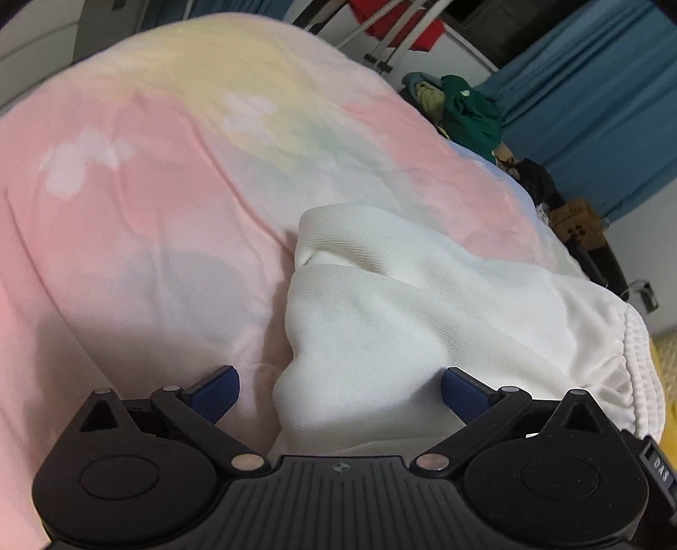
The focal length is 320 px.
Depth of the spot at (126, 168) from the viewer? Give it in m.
About 0.160 m.

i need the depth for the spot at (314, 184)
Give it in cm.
I'd say 26.6 cm.

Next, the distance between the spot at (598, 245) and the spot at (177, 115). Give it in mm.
Estimated: 2196 mm.

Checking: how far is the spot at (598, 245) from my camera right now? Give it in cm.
Around 147.4 cm.

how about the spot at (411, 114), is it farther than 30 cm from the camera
Yes

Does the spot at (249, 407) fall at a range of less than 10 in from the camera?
Yes

